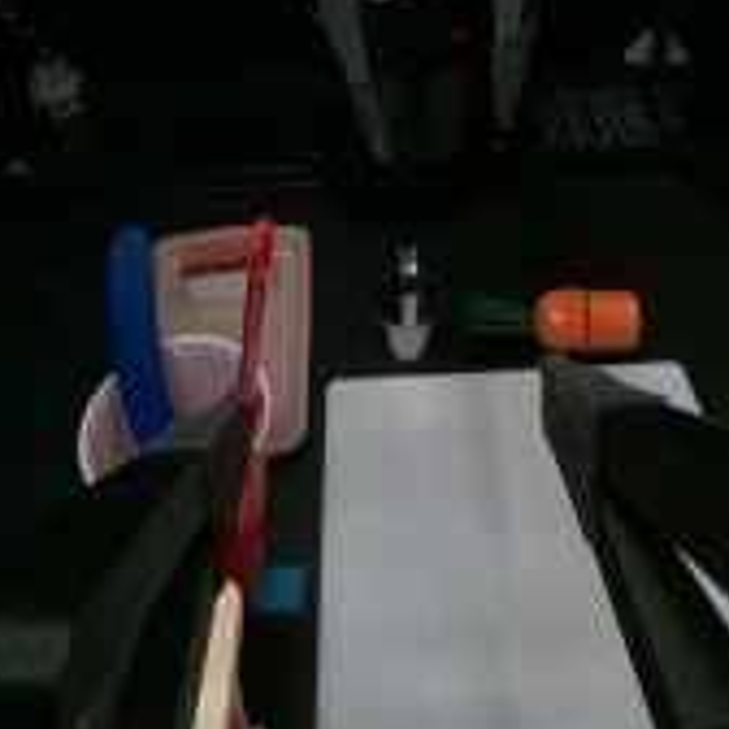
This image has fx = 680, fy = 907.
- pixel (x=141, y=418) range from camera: 33 cm.
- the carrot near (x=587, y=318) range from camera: 49 cm.
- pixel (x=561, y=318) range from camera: 49 cm.
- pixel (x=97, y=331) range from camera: 56 cm.
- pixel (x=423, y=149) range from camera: 55 cm.
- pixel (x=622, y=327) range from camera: 49 cm.
